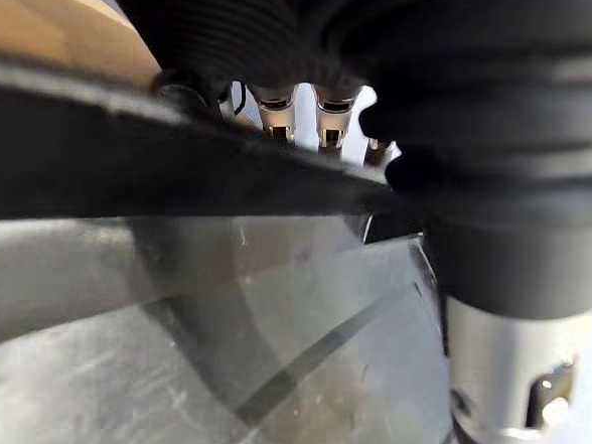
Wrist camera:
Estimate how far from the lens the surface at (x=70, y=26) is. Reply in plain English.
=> Estimated at 0.121 m.
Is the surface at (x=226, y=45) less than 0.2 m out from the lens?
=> yep
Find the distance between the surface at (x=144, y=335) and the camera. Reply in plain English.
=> Roughly 0.088 m.
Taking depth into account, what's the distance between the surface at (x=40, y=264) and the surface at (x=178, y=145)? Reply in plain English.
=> Around 0.043 m.
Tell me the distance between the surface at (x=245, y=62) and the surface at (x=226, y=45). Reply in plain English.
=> I'd say 0.006 m.
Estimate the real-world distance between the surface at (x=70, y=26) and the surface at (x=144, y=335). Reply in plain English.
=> Around 0.116 m, point to point.
